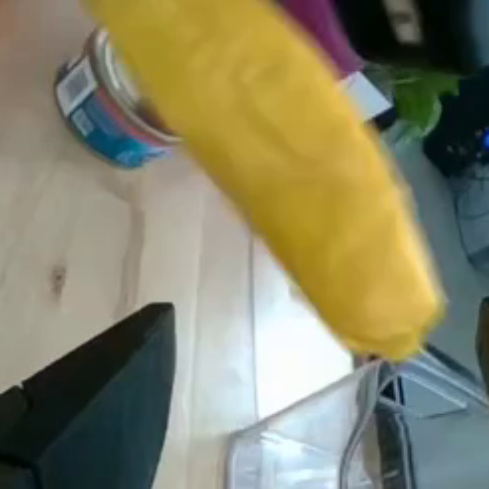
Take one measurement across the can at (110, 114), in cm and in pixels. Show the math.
True size ≈ 6.8 cm
Edges: (73, 60), (144, 162)
Apparent size = √((144 − 73)² + (162 − 60)²) = 124 px
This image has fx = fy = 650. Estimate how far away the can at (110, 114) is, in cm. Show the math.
Depth = focal length × true size ÷ apparent size = 650 × 6.8 ÷ 124 = 35.6 cm
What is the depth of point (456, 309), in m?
2.977
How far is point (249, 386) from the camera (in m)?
0.397
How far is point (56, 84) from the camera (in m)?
0.373
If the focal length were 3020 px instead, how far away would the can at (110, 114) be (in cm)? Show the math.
Depth = focal length × true size ÷ apparent size = 3020 × 6.8 ÷ 124 = 165.6 cm
